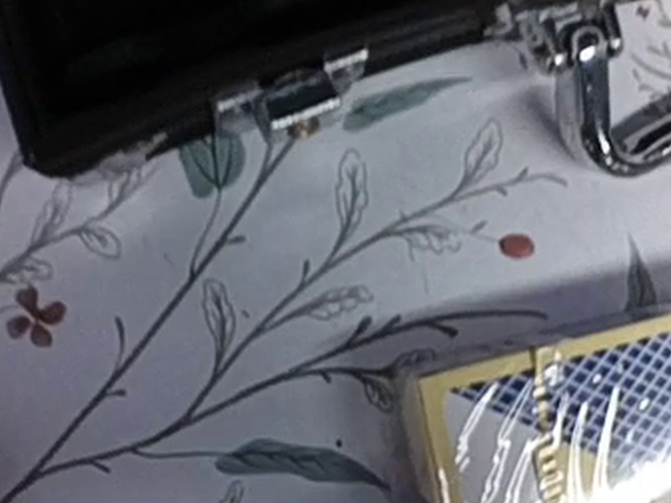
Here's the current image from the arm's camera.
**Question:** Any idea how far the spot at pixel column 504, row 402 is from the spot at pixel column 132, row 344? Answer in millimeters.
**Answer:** Close to 73 mm.

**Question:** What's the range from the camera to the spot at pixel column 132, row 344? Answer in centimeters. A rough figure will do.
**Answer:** Roughly 13 cm from the viewpoint.

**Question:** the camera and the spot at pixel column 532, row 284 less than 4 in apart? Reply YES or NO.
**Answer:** NO.

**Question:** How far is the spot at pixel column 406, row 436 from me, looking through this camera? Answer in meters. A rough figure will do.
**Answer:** Somewhere near 0.14 m.

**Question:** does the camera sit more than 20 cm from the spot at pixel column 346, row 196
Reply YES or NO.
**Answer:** NO.

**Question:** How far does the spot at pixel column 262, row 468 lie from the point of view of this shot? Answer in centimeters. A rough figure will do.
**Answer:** Roughly 13 cm from the viewpoint.

